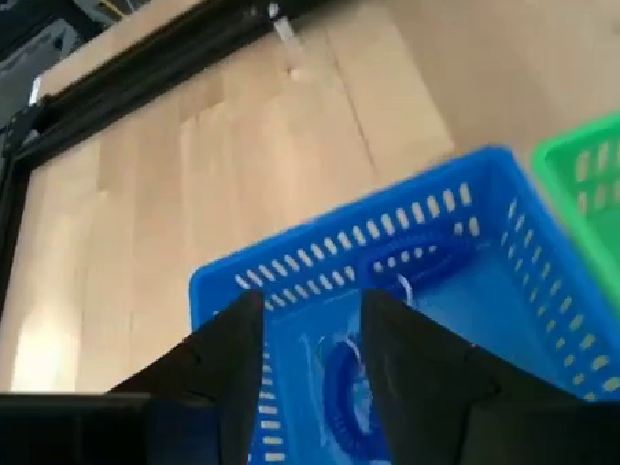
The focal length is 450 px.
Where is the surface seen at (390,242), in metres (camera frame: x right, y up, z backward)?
(0.037, -0.005, -0.211)

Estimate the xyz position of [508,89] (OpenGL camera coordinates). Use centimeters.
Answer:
(11.0, 8.0, -25.7)

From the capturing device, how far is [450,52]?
28.6 centimetres

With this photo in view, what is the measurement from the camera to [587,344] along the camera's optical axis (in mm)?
155

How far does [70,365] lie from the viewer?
0.983 ft

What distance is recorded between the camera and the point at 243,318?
0.275 feet

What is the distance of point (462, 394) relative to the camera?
0.06 meters

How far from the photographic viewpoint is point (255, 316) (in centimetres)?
8.7

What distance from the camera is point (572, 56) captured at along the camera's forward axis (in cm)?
25.0

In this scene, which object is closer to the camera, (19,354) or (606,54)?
(606,54)

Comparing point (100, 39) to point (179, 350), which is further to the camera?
point (100, 39)

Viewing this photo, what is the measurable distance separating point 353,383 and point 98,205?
0.896 ft

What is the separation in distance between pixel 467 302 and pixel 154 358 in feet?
0.62

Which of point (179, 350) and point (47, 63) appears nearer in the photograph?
point (179, 350)

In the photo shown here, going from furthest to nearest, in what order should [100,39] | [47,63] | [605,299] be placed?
[47,63], [100,39], [605,299]

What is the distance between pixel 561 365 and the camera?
0.18 m

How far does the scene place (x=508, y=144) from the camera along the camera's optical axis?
0.24 m

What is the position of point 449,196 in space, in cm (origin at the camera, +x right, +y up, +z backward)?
(6.0, 1.6, -19.9)

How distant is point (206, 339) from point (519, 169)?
0.473 ft

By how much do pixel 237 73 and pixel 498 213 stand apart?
0.840 ft

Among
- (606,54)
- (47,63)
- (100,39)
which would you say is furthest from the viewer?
(47,63)

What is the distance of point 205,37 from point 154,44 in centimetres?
6.3

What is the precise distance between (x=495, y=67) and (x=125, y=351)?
290 mm
